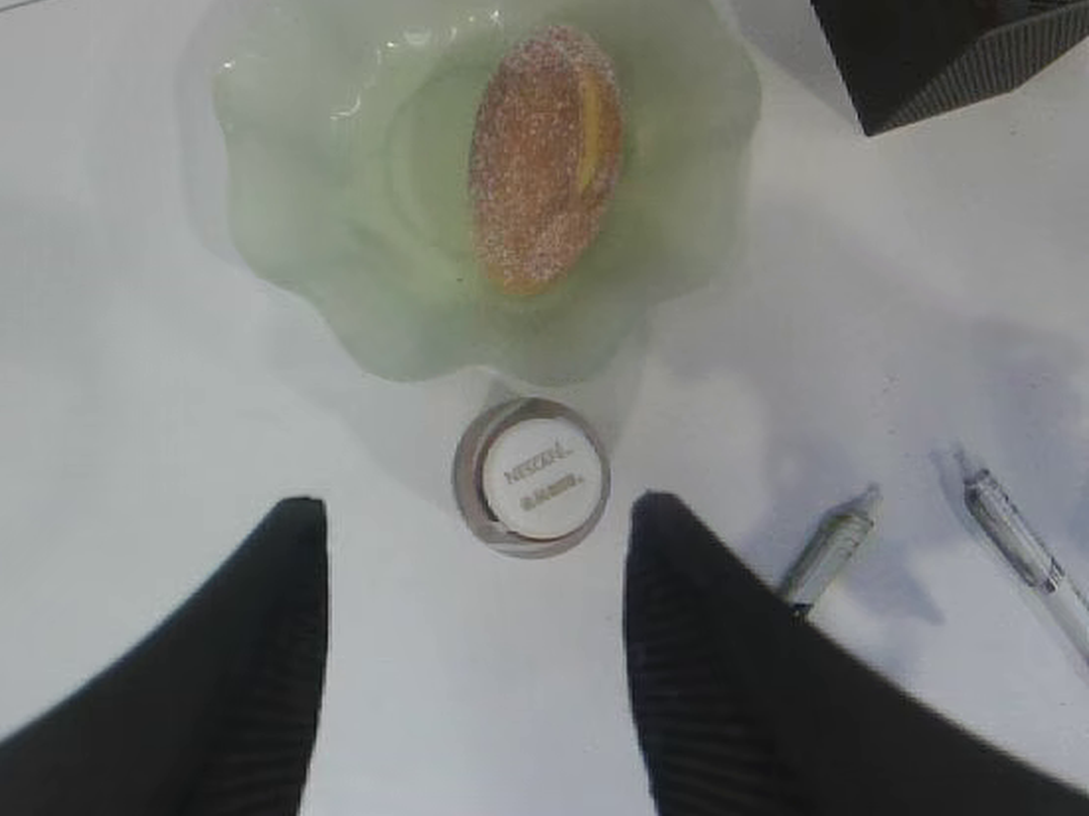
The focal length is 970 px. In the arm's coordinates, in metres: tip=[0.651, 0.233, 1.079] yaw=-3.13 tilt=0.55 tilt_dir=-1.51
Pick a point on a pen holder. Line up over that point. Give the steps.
Pen holder: pixel (923, 44)
Spot straight below the gripper: (481, 518)
Gap right in the image ≈ 0.167 m
Gap up in the image ≈ 0.178 m
Image right, in the arm's axes = (cos(yaw), sin(yaw)) = (cos(-3.13), sin(-3.13)) = (-1.000, -0.012)
Image up, in the arm's axes = (-sin(yaw), cos(yaw)) = (0.012, -1.000)
Move = gap right · image right + gap up · image up = 0.167 · (-1.000, -0.012) + 0.178 · (0.012, -1.000) = (-0.165, -0.180) m
Target = tip + move = (0.651, 0.233) + (-0.165, -0.180) = (0.486, 0.053) m
Length of the move = √((-0.165)² + (-0.180)²) = 0.244 m
Already lined up (within 0.02 m)? 0.244 ≥ 0.02, so no
